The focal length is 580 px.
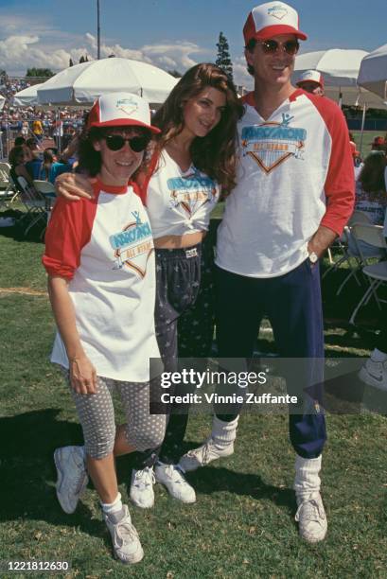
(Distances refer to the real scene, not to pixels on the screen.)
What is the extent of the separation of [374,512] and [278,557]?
63 centimetres

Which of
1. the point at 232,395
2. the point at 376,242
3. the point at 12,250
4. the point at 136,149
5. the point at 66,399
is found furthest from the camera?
the point at 12,250

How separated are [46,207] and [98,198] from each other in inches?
339

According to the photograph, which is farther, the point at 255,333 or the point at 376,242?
the point at 376,242

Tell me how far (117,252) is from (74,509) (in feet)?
4.60

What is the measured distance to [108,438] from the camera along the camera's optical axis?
8.00ft

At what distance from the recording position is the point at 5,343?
5.14 metres

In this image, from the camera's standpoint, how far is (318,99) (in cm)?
259

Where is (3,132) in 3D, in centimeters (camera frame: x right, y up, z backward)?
(-807, 664, -2453)

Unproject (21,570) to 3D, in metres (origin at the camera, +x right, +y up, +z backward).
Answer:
(-0.75, -1.23, -2.53)

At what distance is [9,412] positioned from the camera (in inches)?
153

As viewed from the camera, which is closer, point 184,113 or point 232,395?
point 184,113

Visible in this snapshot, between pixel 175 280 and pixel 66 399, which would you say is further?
pixel 66 399

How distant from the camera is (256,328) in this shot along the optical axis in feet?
9.60

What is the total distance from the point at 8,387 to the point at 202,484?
1817 mm

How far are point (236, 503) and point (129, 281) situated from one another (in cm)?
141

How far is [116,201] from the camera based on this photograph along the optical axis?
229 centimetres

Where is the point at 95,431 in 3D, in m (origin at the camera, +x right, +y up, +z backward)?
(-0.41, -0.59, -2.40)

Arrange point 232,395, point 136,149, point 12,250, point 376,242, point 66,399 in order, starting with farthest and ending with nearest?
point 12,250 > point 376,242 > point 66,399 > point 232,395 > point 136,149

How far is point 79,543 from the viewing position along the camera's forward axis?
105 inches

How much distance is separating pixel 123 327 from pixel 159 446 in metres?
0.90

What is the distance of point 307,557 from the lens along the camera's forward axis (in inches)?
103

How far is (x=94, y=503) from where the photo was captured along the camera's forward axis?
2.97m
